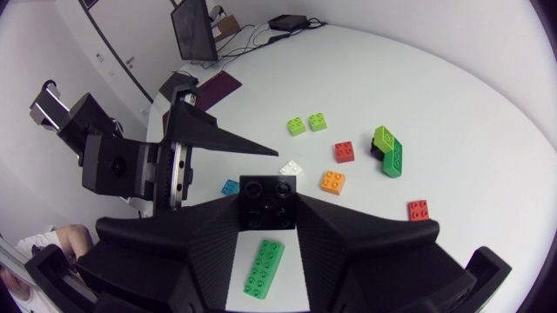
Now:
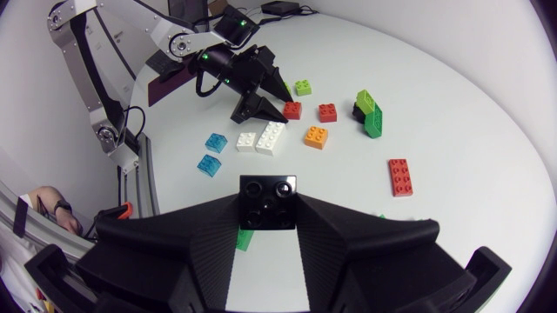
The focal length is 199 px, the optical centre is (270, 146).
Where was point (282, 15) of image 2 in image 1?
[291, 30]
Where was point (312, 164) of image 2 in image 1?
hidden
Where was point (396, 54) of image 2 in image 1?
[413, 66]
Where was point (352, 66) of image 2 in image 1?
[368, 88]
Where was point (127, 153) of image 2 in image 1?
[146, 202]
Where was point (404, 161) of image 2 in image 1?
[424, 203]
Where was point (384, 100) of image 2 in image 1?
[404, 128]
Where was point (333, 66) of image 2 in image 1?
[348, 90]
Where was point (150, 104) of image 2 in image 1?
hidden
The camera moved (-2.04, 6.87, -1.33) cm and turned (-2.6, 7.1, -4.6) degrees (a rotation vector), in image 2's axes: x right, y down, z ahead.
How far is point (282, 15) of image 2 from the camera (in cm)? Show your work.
Match in image 1: (291, 30)
Lens distortion: too large to triangulate
Depth: about 84.9 cm
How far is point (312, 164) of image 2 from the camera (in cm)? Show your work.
Match in image 1: hidden, so can't triangulate
Depth: about 32.1 cm
